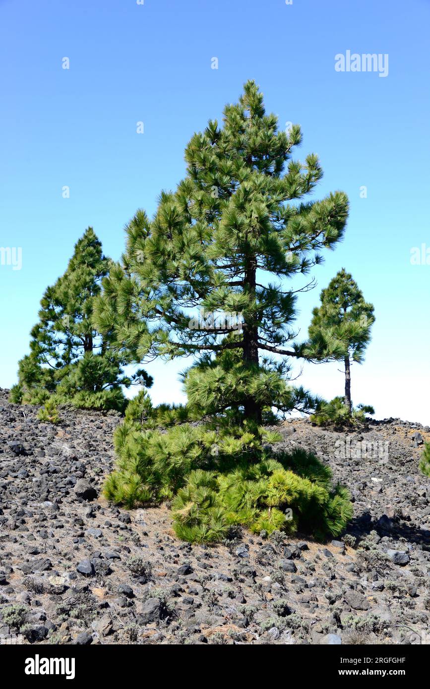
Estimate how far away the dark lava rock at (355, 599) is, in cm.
715.2
